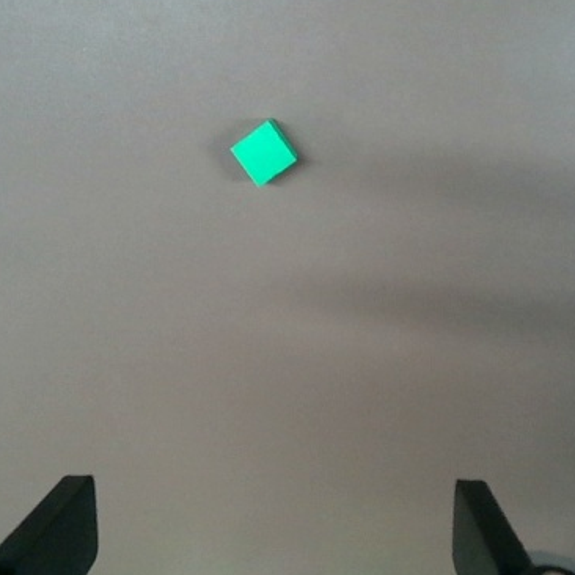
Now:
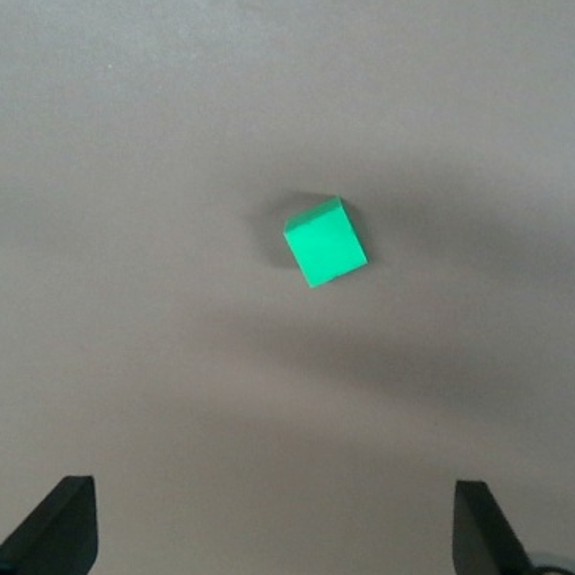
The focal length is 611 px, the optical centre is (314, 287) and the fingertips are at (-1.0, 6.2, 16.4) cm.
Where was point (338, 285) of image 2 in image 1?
[280, 182]
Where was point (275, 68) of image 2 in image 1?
[205, 27]
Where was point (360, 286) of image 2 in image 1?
[298, 182]
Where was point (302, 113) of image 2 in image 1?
[231, 58]
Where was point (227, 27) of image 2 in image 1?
[163, 3]
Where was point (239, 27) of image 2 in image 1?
[172, 2]
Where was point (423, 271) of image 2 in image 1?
[344, 162]
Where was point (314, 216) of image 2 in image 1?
[251, 132]
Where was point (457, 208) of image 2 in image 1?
[360, 109]
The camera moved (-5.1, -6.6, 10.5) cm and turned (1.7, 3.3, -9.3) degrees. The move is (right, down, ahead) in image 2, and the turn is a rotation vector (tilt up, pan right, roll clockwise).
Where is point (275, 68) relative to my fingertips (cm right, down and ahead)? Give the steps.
Match in image 1: (205, 27)
Lens distortion: small
With the camera's turn undone = (205, 27) rotated by (-1.7, -3.3, 9.3) degrees = (212, 29)
Parallax in x = 212 − 275 = -63 px
Pixels from centre = 212 − 314 = -102 px
Depth = (focal length × move right − pixels from centre × move ahead) / parallax = (611 × (-5.1) − (-102) × 10.5) / (-63) = (-3116.1 − (-1071)) / (-63) = -2045.1 / (-63) = 32.5 cm
Right of the camera = (x − centre x) × depth / focal length = (275 − 314) × 32.5 / 611 = -2.1 cm
Down from the camera = (y − centre y) × depth / focal length = (68 − 287) × 32.5 / 611 = -11.6 cm
Offset = (right, down, depth) − fingertips = (-2.1, -11.6, 32.5) − (-1.0, 6.2, 16.4) = (-1.1, -17.8, 16.1) cm
Would closing now pinch that exact spot? no
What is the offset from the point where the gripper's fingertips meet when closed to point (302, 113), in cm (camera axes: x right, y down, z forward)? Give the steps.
Match in image 1: (231, 58)
Lens distortion: small
With the camera's turn undone = (231, 58) rotated by (-1.7, -3.3, 9.3) degrees = (233, 64)
Parallax in x = 233 − 302 = -69 px
Pixels from centre = 233 − 314 = -81 px
Depth = (focal length × move right − pixels from centre × move ahead) / parallax = (611 × (-5.1) − (-81) × 10.5) / (-69) = (-3116.1 − (-850.5)) / (-69) = -2265.6 / (-69) = 32.8 cm
Right of the camera = (x − centre x) × depth / focal length = (302 − 314) × 32.8 / 611 = -0.6 cm
Down from the camera = (y − centre y) × depth / focal length = (113 − 287) × 32.8 / 611 = -9.3 cm
Offset = (right, down, depth) − fingertips = (-0.6, -9.3, 32.8) − (-1.0, 6.2, 16.4) = (0.4, -15.5, 16.4) cm
Would closing now pinch that exact spot? no
